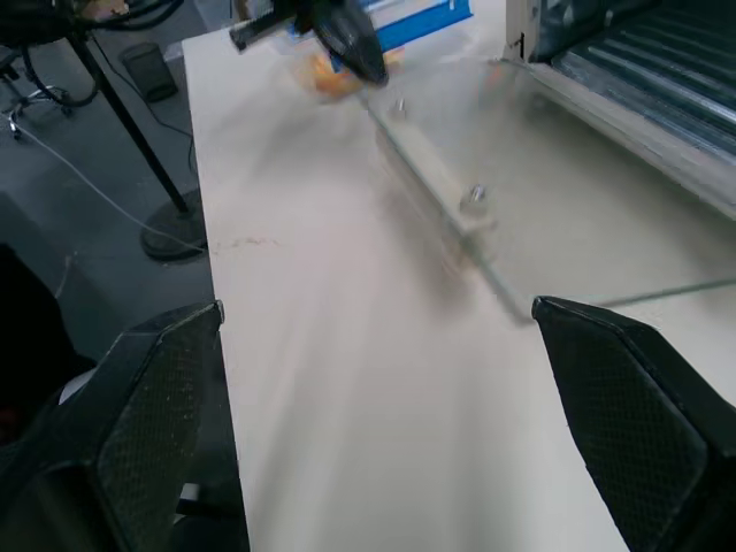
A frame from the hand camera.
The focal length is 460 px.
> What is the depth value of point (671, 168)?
around 0.239 m
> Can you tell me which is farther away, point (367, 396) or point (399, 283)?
point (399, 283)
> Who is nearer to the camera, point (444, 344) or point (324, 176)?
point (444, 344)
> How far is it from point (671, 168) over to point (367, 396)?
around 0.199 m
